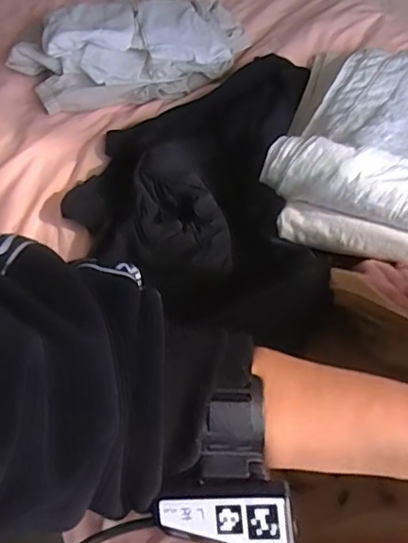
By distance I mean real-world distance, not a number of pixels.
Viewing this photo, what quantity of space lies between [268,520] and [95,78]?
817 millimetres

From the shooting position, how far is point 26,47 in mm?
913

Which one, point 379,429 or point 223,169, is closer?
point 379,429

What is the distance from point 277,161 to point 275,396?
52.1 cm

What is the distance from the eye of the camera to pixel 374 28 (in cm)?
99.9

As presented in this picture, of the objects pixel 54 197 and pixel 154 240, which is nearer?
pixel 154 240

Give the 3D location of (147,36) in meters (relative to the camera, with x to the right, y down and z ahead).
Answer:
(-0.098, -0.413, 0.950)

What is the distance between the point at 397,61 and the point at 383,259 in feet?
1.246

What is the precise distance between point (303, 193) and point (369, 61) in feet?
1.009

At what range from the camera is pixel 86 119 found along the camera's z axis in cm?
95.7

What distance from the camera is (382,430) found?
0.943 ft

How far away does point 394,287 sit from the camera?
2.189 ft

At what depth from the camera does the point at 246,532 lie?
294 millimetres

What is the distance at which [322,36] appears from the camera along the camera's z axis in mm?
995

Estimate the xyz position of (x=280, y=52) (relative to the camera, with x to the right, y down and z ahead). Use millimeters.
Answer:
(141, -401, 1003)

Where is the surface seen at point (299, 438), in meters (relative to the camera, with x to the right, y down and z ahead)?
(0.047, 0.082, 0.301)

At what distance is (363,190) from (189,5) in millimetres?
530

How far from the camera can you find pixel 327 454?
0.305 metres

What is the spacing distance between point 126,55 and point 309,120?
0.345 meters

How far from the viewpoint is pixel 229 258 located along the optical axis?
2.564 feet

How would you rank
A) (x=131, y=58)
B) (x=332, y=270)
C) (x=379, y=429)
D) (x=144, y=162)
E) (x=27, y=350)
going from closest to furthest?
(x=27, y=350), (x=379, y=429), (x=332, y=270), (x=144, y=162), (x=131, y=58)

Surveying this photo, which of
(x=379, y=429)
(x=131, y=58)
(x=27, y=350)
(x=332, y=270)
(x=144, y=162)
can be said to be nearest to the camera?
(x=27, y=350)
